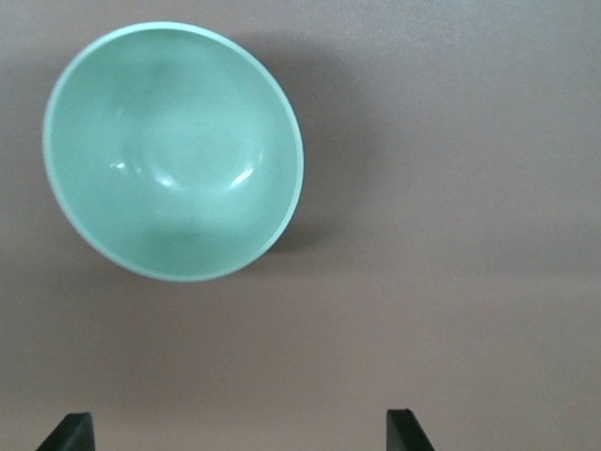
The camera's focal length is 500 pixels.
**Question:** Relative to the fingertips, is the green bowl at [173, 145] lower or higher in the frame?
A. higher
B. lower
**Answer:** A.

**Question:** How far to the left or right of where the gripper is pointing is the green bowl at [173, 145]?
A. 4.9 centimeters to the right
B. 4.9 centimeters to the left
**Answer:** B.

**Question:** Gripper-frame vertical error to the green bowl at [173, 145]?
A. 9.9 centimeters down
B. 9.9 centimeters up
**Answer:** B.

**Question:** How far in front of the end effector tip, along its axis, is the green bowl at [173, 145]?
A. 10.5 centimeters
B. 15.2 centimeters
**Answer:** B.

